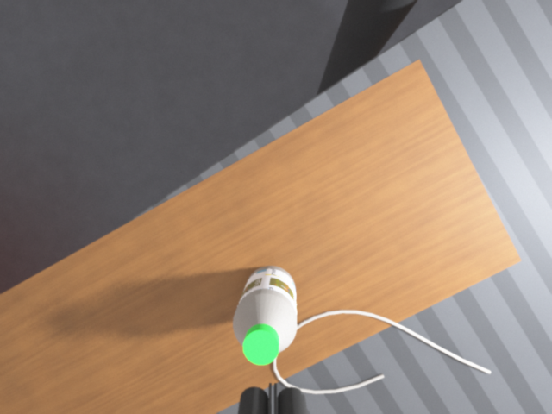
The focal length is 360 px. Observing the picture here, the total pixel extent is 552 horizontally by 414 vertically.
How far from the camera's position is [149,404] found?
46.2 cm

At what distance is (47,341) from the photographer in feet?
1.509

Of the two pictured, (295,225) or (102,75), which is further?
(102,75)

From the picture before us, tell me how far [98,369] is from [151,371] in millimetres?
69

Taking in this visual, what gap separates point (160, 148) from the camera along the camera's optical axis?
135.5cm

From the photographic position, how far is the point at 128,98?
4.403 feet

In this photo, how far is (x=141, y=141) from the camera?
1355 mm

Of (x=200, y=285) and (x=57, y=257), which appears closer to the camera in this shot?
(x=200, y=285)

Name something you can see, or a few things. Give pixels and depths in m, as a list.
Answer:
- bottle (266, 315): 0.317 m

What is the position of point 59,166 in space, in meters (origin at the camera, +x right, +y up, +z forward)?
(-0.837, 0.159, 1.376)

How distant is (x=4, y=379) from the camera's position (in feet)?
1.533

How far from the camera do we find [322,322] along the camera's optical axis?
44.3 centimetres

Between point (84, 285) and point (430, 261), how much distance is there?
0.433 metres

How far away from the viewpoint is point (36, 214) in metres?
1.398

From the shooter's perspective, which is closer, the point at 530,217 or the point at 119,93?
the point at 530,217

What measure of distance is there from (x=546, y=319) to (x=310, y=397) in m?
0.304

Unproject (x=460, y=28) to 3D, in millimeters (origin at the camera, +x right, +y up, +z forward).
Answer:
(210, 203, 405)

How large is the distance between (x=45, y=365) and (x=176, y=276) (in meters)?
0.214
